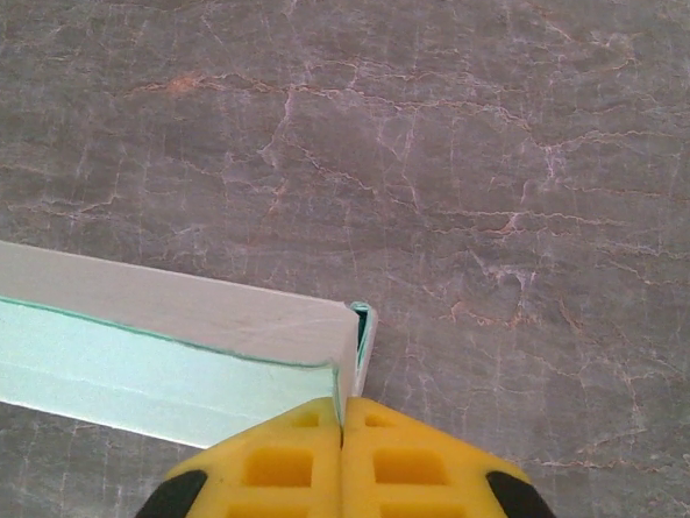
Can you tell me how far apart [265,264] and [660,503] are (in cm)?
22.0

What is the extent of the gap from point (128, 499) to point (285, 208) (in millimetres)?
156

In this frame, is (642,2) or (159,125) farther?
(642,2)

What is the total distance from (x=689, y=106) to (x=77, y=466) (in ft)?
1.221

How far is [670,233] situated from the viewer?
0.786 feet

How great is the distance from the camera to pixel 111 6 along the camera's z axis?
0.261m

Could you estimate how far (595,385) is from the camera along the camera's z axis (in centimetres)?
22.4

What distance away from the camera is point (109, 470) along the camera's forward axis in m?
0.213

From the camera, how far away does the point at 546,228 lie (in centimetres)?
23.9

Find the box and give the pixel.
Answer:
(143, 346)

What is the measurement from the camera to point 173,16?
26.0 cm

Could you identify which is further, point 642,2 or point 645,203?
point 642,2

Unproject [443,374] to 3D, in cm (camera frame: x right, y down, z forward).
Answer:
(4.8, 5.6, 22.4)

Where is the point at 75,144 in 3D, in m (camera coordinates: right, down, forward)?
(-0.147, -0.062, 0.244)

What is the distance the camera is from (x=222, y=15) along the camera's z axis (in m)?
0.261

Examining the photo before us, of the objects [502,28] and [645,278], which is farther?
[502,28]

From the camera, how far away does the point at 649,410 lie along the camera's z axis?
8.73 inches

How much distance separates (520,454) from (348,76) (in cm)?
21.6
